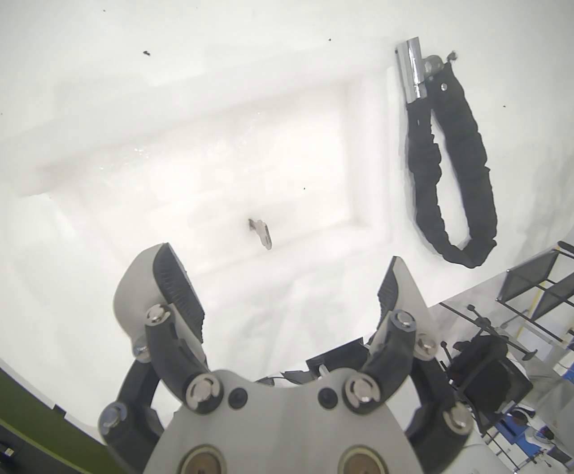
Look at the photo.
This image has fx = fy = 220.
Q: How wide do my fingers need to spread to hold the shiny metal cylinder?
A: 2 centimeters.
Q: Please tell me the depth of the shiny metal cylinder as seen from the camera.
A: 18 centimeters.
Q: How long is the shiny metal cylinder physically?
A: 5 centimeters.
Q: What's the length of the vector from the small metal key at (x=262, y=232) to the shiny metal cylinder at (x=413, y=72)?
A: 19 centimeters.
